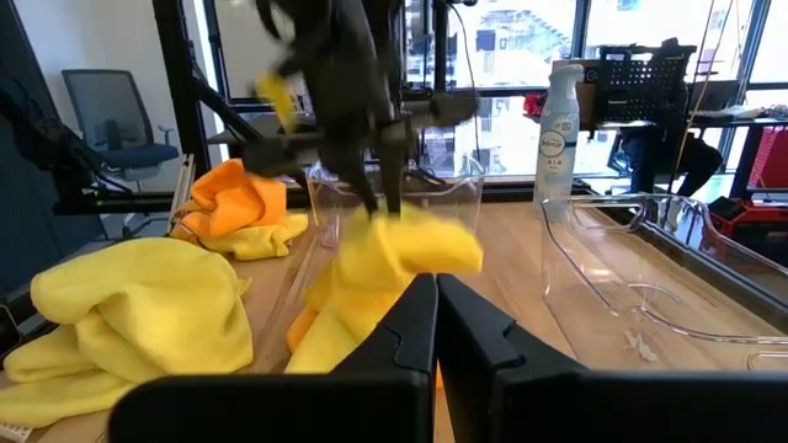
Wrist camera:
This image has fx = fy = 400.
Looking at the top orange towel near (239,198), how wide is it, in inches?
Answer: about 5.1 in
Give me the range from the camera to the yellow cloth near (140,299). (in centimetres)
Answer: about 33.5 cm
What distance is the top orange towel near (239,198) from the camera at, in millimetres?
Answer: about 588 mm
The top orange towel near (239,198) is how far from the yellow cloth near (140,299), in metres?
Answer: about 0.272 m
